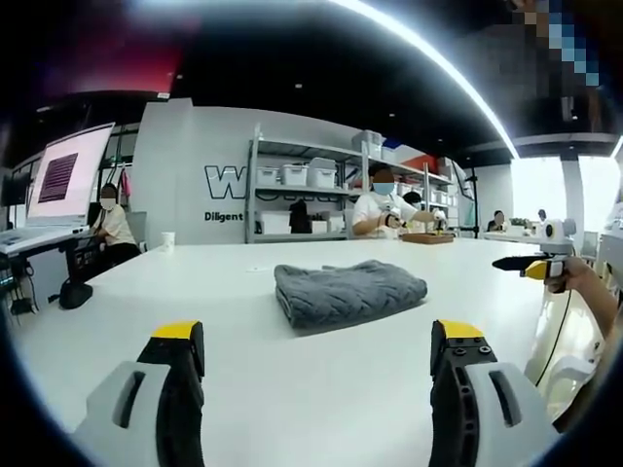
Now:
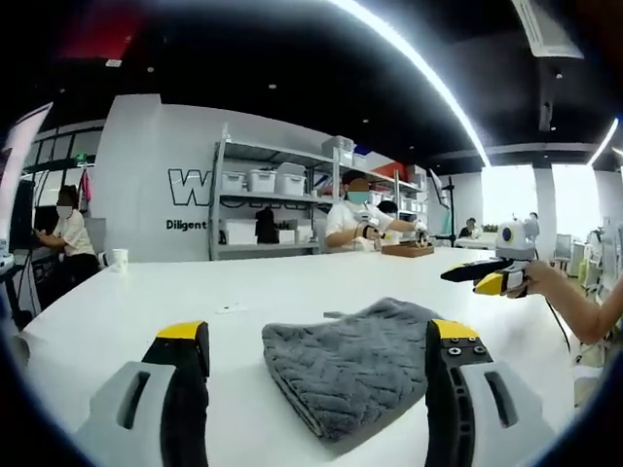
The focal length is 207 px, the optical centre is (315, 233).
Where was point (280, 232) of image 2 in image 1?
[313, 222]
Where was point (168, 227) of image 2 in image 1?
[207, 218]
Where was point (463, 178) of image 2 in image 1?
[492, 170]
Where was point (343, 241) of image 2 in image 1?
[367, 229]
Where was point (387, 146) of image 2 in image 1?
[416, 139]
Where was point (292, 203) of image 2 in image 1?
[324, 196]
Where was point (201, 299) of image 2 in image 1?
[237, 264]
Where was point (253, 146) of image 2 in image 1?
[285, 143]
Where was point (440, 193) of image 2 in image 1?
[463, 184]
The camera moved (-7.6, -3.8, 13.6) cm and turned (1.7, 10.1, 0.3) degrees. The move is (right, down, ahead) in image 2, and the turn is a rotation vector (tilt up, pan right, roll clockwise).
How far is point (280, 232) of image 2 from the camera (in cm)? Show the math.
Match in image 1: (313, 222)
Lens distortion: small
Without the rotation = (313, 222) rotated by (-1.7, -10.1, -0.3) degrees = (276, 228)
Shift in x = 276 - 280 = -4 px, too small to triangulate
Depth ≈ 262.6 cm
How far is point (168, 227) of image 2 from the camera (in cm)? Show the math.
Match in image 1: (207, 218)
Lens distortion: too large to triangulate
Depth ≈ 206.0 cm
